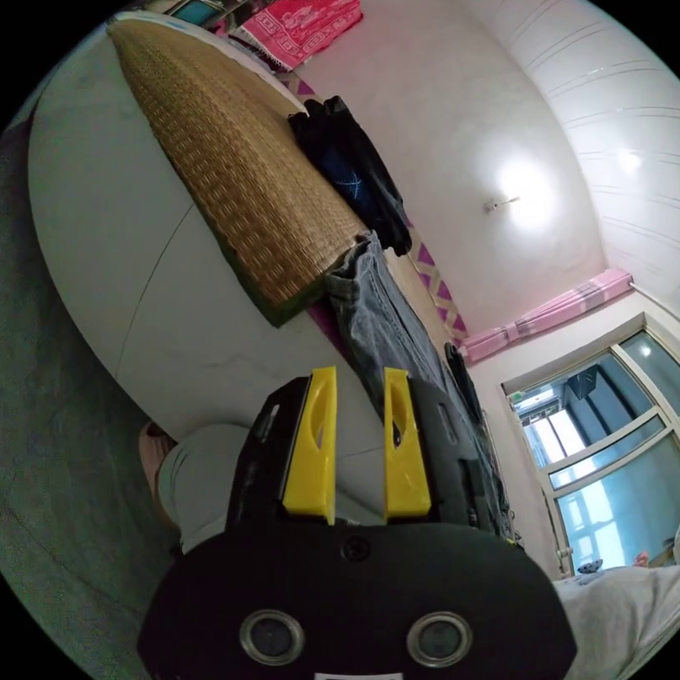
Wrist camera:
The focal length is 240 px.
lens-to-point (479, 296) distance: 201cm
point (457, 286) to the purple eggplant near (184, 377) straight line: purple eggplant not visible
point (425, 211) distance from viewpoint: 182cm
